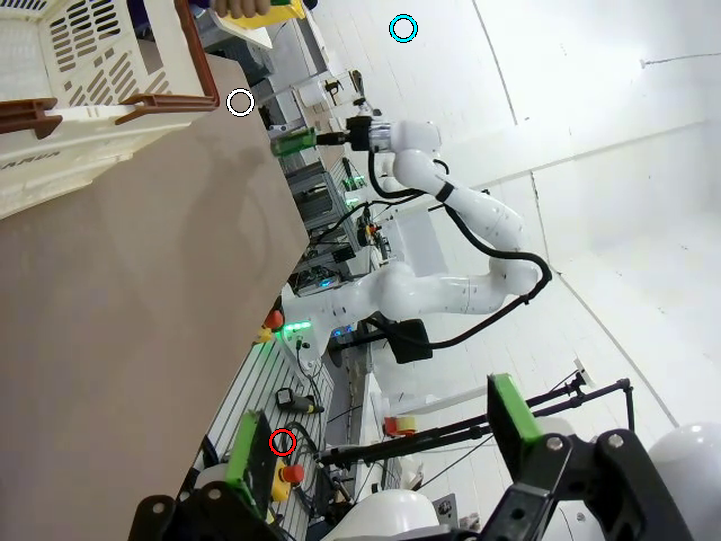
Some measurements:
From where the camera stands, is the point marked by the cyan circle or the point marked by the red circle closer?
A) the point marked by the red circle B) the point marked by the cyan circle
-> A) the point marked by the red circle
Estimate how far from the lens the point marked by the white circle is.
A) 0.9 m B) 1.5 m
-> A) 0.9 m
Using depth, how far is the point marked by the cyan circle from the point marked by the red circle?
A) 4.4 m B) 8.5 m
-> A) 4.4 m
